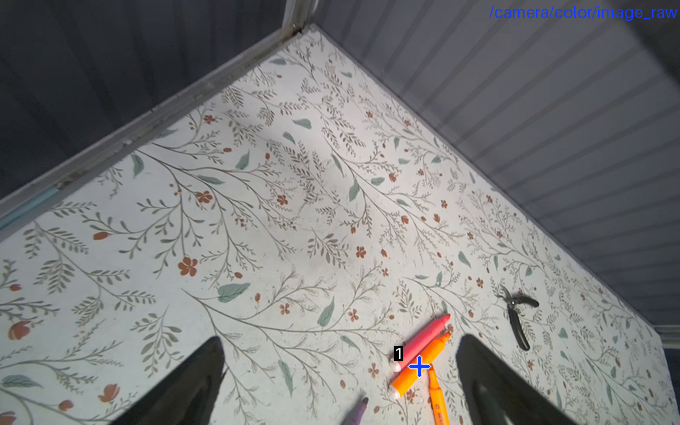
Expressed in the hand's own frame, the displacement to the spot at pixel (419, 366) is 10.2 cm right, 20.8 cm down and 12.5 cm forward.
